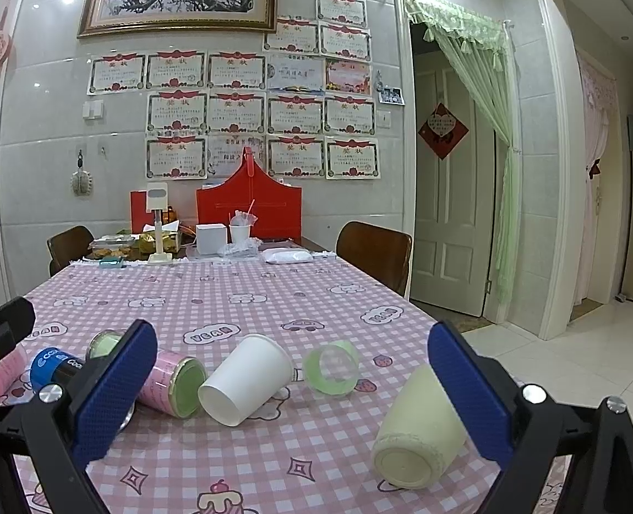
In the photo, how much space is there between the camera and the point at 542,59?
1.55 meters

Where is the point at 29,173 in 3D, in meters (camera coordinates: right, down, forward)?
(-1.328, -0.357, 1.126)

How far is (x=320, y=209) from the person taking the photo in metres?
1.58

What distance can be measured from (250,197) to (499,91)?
1.71m

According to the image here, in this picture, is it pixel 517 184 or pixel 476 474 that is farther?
pixel 517 184

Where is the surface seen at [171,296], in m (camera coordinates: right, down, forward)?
(-0.300, 0.086, 0.662)

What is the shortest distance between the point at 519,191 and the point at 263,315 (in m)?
2.04

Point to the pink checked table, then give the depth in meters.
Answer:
(271, 484), 0.236 meters

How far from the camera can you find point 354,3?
1.41 meters

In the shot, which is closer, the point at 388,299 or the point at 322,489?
the point at 322,489

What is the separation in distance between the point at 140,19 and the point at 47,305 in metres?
1.35

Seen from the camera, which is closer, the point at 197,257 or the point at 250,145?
the point at 197,257

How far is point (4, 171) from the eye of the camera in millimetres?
1073

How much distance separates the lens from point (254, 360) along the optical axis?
33.3 centimetres

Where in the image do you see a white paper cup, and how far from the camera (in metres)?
(246, 379), 0.312 metres

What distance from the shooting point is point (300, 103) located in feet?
4.76

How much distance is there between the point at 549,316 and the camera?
5.932 feet

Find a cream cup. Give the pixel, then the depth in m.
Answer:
(420, 434), 0.213 m

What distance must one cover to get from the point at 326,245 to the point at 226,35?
3.643 feet

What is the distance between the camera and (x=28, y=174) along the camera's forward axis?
1.13 metres

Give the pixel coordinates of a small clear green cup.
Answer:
(333, 368)
